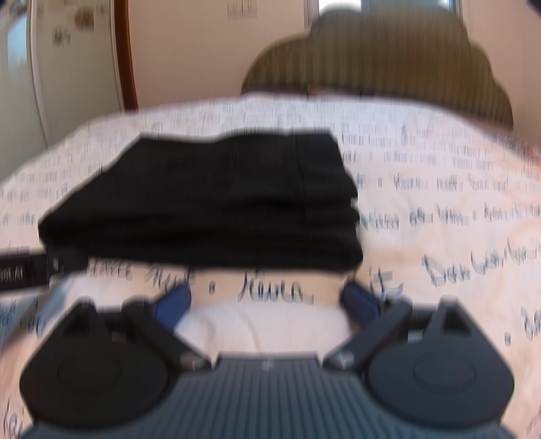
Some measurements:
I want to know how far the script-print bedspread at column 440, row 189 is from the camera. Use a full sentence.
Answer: Along the camera's viewing axis, the script-print bedspread at column 440, row 189 is 9.3 inches out.
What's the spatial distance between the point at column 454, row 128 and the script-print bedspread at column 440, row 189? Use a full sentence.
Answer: The point at column 454, row 128 and the script-print bedspread at column 440, row 189 sit about 17.7 inches from each other.
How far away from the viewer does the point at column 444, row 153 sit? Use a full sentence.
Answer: The camera is separated from the point at column 444, row 153 by 13.0 inches.
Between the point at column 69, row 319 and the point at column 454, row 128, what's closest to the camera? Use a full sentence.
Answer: From the camera's viewpoint, the closer of the point at column 69, row 319 and the point at column 454, row 128 is the point at column 69, row 319.
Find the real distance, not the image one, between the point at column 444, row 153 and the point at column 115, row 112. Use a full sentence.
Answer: In the real scene, the point at column 444, row 153 and the point at column 115, row 112 are separated by 66.9 inches, point to point.
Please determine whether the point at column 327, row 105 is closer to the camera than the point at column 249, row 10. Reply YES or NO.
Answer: YES
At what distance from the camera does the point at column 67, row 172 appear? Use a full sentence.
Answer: The point at column 67, row 172 lies at roughly 13.1 inches from the camera.
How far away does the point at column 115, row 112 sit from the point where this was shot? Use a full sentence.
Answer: Looking through the camera, the point at column 115, row 112 is about 50.0 inches away.
